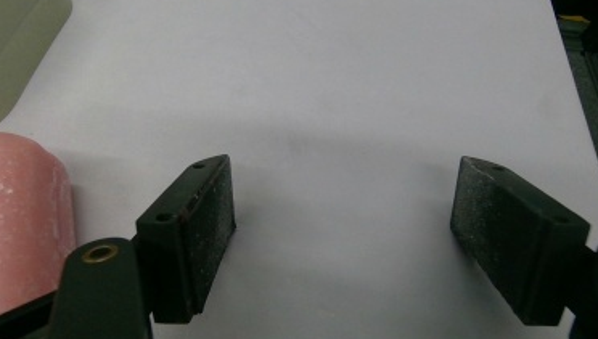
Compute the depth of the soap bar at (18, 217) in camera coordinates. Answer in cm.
8.1
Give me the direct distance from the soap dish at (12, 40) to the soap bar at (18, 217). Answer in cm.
8.2
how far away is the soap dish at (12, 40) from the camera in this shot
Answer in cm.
12.7
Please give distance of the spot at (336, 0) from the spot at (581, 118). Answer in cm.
10.8
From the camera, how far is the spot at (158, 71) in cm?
13.6
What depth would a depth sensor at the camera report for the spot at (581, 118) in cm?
12.3
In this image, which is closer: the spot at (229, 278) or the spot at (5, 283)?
spot at (5, 283)
